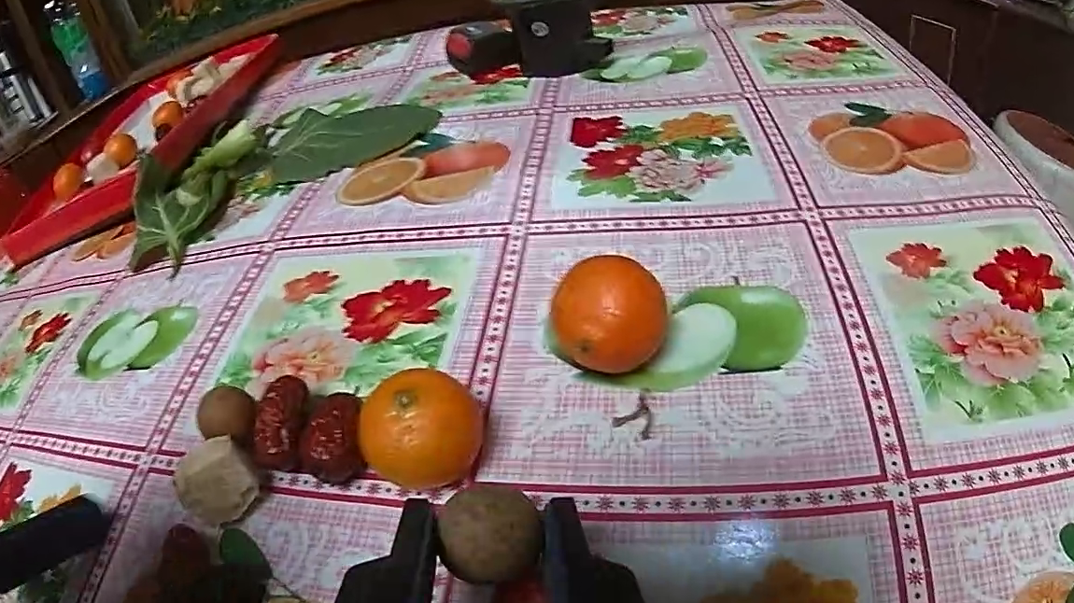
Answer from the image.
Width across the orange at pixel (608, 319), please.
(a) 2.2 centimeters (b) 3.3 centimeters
(b) 3.3 centimeters
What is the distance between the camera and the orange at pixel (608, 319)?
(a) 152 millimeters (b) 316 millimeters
(a) 152 millimeters
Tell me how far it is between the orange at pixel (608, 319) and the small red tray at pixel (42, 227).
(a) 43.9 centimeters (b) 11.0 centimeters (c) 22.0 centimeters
(a) 43.9 centimeters
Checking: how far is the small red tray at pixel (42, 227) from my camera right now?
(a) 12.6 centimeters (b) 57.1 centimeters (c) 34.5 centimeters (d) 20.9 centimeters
(c) 34.5 centimeters
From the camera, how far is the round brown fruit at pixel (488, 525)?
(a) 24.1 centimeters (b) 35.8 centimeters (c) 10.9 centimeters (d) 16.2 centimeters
(c) 10.9 centimeters
